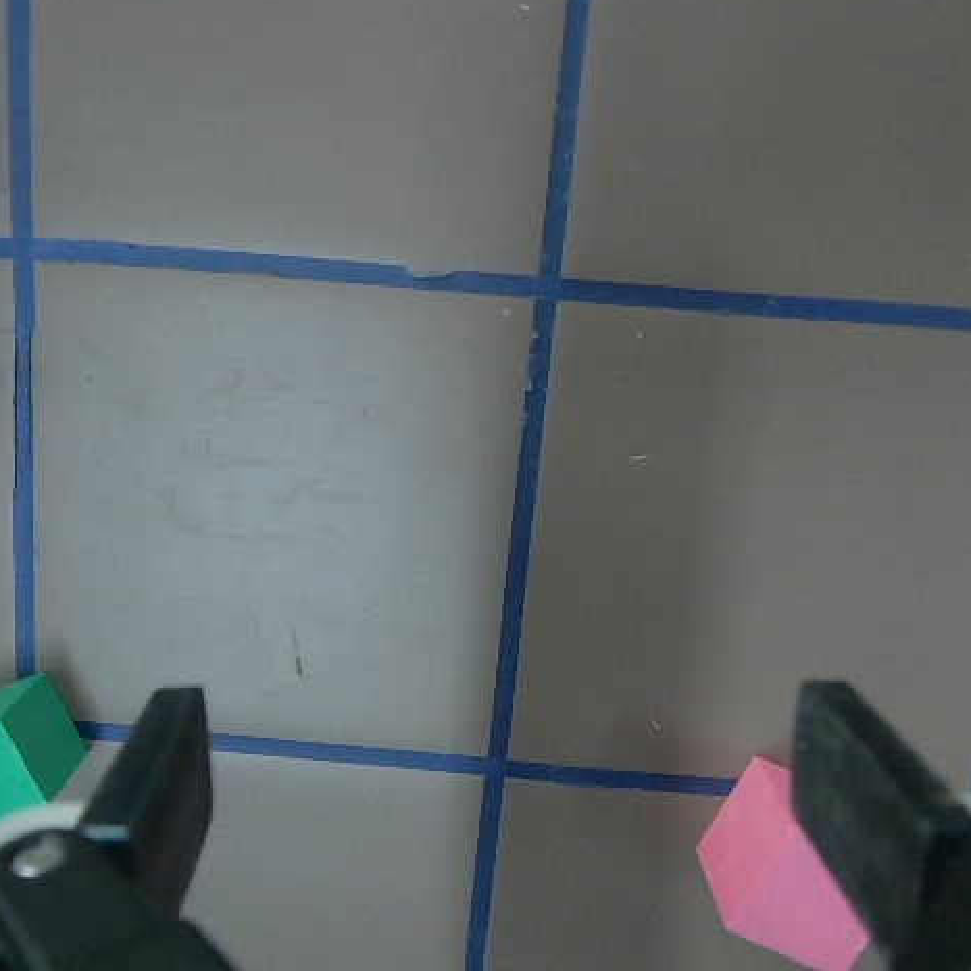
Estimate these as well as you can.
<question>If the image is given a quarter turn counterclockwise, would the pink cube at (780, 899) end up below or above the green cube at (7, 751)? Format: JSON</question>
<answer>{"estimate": "above"}</answer>
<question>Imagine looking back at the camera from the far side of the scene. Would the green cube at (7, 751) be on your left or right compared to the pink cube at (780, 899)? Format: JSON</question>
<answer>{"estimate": "right"}</answer>
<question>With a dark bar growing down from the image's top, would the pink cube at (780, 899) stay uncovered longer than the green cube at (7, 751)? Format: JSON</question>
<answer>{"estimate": "yes"}</answer>
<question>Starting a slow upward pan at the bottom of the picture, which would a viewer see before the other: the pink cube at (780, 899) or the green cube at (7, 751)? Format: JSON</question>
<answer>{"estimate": "the pink cube"}</answer>
